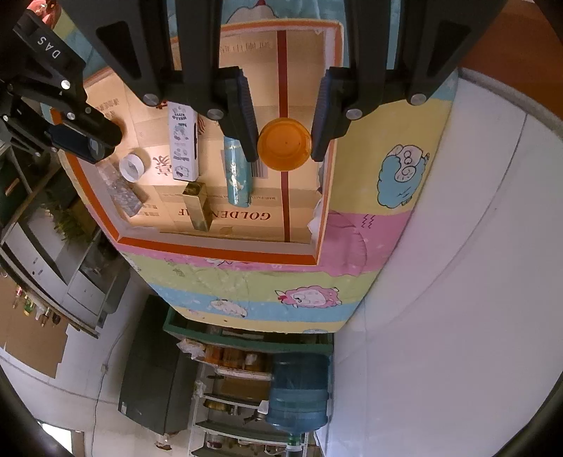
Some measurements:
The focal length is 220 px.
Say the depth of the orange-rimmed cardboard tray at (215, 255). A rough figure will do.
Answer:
Depth: 246 millimeters.
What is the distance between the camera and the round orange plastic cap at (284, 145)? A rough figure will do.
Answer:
The round orange plastic cap at (284, 145) sits about 119 millimeters away.
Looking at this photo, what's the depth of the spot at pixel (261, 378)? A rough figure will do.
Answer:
It's 756 millimeters away.
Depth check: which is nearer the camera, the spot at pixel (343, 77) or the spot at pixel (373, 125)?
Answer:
The spot at pixel (343, 77) is the nearer one.
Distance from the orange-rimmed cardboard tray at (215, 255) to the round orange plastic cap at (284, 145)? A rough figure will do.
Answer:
roughly 176 millimeters
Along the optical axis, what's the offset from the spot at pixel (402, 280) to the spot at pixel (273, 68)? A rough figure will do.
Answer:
Something like -114 millimeters.
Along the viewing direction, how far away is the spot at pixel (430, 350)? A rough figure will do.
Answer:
148 millimeters from the camera.
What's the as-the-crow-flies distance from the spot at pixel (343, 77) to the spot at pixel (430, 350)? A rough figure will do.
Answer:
That's roughly 245 millimeters.
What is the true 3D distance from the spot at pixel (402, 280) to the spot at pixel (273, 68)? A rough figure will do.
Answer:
roughly 278 millimeters
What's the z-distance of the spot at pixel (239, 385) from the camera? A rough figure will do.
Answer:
The camera is 763 millimeters from the spot at pixel (239, 385).
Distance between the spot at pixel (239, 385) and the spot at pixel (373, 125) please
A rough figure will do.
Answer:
Somewhere around 1123 millimeters.
